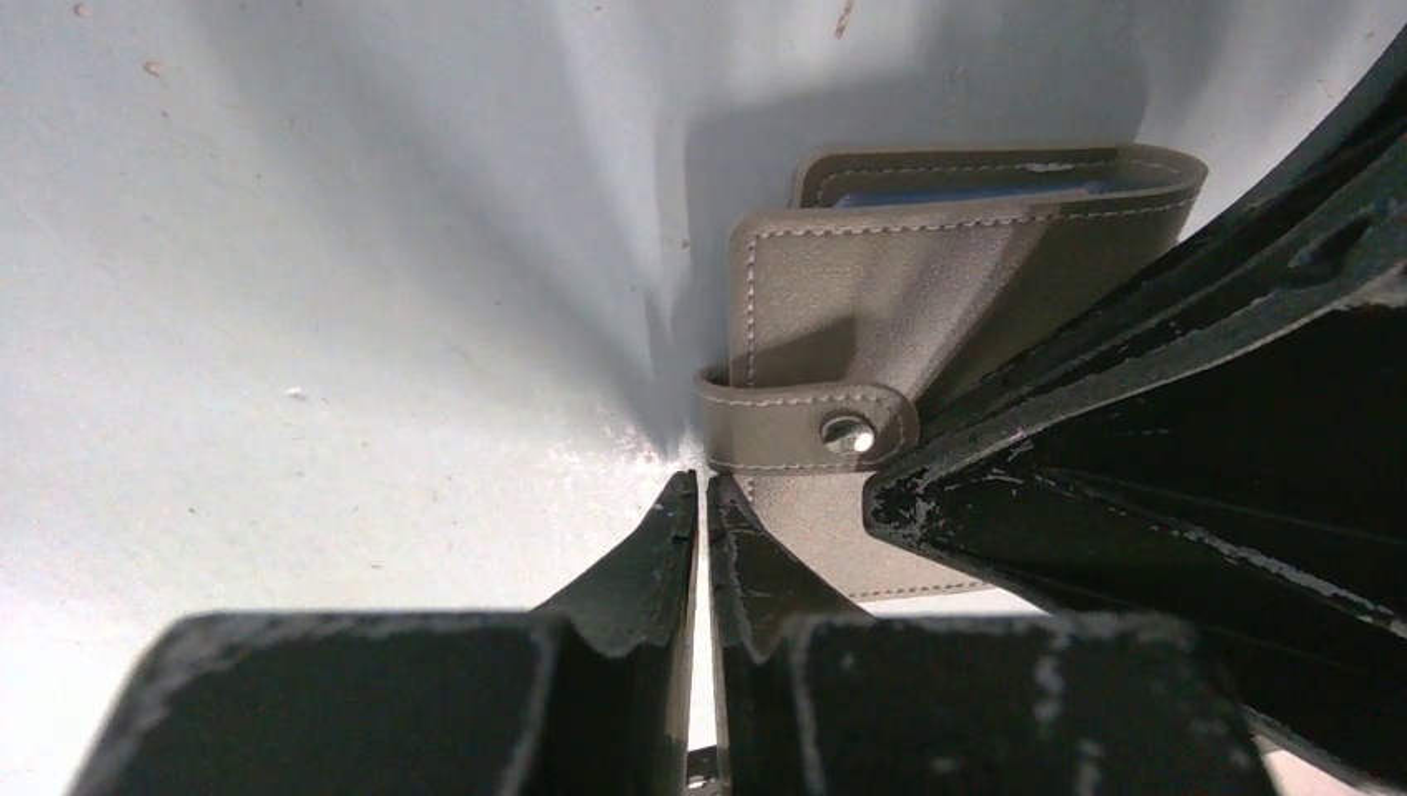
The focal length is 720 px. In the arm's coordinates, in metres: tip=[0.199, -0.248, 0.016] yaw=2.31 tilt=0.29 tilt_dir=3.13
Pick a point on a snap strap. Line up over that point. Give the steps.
Snap strap: at (800, 430)
Going straight down, the gripper lands at: (693, 462)
Gap right in the picture ≈ 0.018 m
Gap up in the picture ≈ 0.019 m
Picture right, in the arm's axes = (cos(yaw), sin(yaw)) = (cos(2.31), sin(2.31)) = (-0.674, 0.739)
Picture up, in the arm's axes = (-sin(yaw), cos(yaw)) = (-0.739, -0.674)
Move = gap right × picture right + gap up × picture up = 0.018 × (-0.674, 0.739) + 0.019 × (-0.739, -0.674) = (-0.026, 0.000) m
Target = tip + move = (0.199, -0.248) + (-0.026, 0.000) = (0.173, -0.248) m
Length of the move = √((-0.026)² + 0.000²) = 0.026 m
Already lined up (within 0.02 m)? 0.026 ≥ 0.02, so no
